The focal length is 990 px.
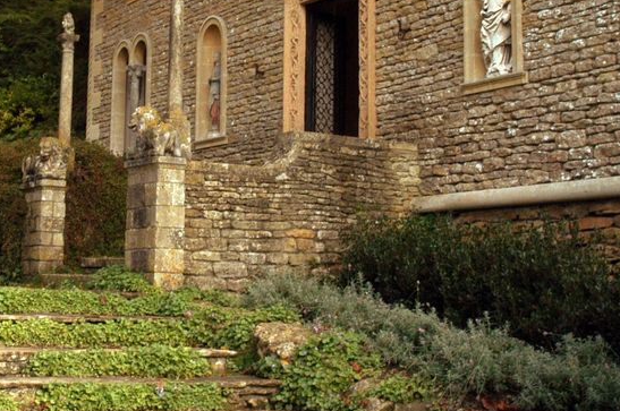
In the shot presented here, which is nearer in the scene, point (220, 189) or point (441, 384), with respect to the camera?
point (441, 384)

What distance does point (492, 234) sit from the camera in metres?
10.2

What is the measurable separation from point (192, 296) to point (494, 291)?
2.89 metres

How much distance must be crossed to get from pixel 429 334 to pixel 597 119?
315 centimetres

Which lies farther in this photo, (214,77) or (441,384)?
(214,77)

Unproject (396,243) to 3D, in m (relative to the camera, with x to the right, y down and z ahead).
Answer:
(0.89, 0.40, 10.73)

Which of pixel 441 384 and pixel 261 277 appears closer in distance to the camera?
pixel 441 384

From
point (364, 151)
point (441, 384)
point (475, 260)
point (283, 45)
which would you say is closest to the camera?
point (441, 384)

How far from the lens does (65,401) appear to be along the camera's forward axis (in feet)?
22.0

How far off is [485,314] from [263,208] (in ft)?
10.2

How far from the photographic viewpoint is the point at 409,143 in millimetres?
12234

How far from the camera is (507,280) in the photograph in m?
9.34

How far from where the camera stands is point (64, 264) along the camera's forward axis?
1199 centimetres

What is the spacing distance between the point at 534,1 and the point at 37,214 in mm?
6207

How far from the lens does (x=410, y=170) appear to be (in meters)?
12.1

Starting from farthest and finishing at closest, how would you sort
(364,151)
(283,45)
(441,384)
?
(283,45) > (364,151) > (441,384)

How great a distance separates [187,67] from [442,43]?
578 cm

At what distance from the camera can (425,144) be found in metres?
12.1

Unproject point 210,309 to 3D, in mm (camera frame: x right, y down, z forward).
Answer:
(-934, 970, 9251)

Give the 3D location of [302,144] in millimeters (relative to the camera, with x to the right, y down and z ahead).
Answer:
(-100, -699, 11344)

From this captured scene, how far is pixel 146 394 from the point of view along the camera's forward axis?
7102mm

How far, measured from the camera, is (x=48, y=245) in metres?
11.8

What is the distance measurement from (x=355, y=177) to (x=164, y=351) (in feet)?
14.3
